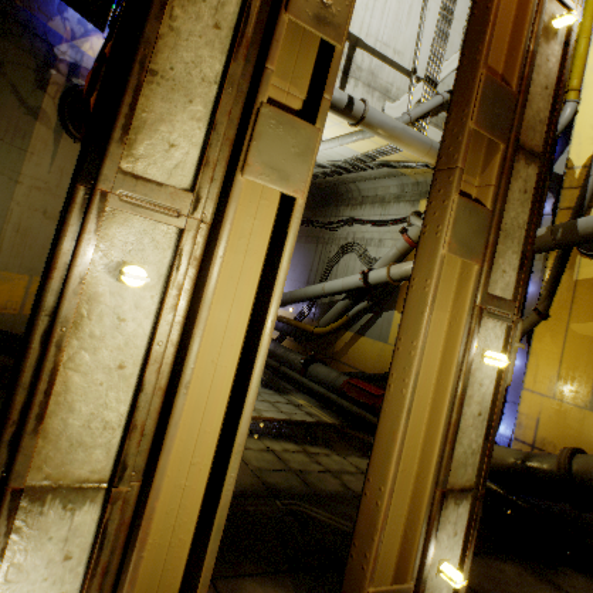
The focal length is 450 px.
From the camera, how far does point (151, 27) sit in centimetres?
224

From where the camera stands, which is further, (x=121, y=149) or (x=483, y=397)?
(x=483, y=397)

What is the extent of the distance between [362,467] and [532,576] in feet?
9.86

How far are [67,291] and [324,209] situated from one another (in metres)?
16.6

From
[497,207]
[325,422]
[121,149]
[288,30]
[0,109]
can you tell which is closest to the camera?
[121,149]

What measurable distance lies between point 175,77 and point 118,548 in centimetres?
262

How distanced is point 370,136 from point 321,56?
8.31 metres

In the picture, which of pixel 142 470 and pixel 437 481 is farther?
pixel 437 481

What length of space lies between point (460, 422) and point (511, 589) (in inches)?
131

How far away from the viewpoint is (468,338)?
3822 mm

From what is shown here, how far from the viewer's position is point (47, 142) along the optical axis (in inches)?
239

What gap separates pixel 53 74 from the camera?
19.2ft

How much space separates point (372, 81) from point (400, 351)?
833 centimetres

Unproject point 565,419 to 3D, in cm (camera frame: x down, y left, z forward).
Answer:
(234, -526, 934)

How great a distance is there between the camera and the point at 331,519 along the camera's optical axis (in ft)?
20.7

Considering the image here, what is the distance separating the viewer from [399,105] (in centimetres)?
1031

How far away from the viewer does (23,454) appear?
2.26 metres

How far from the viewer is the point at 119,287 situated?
7.96 feet

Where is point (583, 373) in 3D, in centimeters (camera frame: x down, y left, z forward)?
(145, -558, 918)

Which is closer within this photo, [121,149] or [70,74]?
[121,149]

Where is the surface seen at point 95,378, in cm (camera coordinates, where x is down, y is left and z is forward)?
(42, 106, 243)

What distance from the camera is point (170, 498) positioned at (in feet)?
9.33

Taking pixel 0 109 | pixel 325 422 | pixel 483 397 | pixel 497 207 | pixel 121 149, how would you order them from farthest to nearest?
pixel 325 422, pixel 0 109, pixel 483 397, pixel 497 207, pixel 121 149
